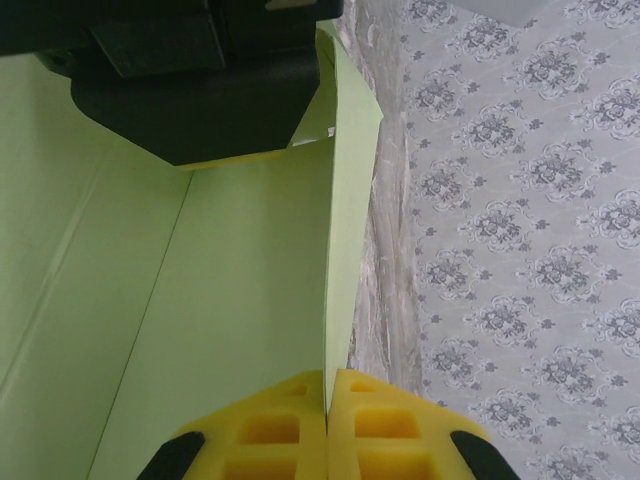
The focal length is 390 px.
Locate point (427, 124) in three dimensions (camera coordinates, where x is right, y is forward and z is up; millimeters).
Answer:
(138, 508, 151)

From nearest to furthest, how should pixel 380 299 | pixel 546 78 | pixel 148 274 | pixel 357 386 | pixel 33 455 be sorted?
pixel 357 386 < pixel 33 455 < pixel 148 274 < pixel 380 299 < pixel 546 78

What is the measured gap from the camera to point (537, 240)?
45.4 cm

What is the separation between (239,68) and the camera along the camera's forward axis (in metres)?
0.083

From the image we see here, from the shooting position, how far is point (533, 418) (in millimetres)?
466

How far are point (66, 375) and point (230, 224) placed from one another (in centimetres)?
8.0

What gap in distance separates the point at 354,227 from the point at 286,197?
5.5 cm

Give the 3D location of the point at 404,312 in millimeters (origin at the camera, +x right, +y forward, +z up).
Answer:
(97, 454, -84)

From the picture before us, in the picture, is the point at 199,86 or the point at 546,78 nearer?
the point at 199,86

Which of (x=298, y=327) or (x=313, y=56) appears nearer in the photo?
(x=313, y=56)

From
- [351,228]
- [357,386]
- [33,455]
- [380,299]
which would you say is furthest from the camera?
[380,299]

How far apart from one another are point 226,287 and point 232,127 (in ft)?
0.243

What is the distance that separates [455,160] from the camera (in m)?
0.493

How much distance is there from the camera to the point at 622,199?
0.413 meters

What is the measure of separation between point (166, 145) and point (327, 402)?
3.14 inches

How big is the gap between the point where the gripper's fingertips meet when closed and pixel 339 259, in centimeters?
3.1

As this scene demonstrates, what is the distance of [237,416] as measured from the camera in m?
0.070

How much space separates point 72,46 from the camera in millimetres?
62

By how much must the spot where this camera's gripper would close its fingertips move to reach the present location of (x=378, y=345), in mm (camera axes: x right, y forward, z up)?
(55, 293, -68)

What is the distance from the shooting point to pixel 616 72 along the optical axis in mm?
409

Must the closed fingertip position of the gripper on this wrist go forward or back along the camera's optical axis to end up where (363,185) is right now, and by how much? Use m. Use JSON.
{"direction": "forward", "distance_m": 0.018}

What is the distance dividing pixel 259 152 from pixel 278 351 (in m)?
0.071

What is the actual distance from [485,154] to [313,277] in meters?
0.407

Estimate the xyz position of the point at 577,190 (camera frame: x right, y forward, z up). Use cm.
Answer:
(28.6, 43.2, 5.6)

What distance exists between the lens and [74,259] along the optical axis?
139mm

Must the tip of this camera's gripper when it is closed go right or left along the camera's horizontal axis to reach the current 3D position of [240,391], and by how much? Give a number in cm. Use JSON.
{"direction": "left", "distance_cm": 3.1}
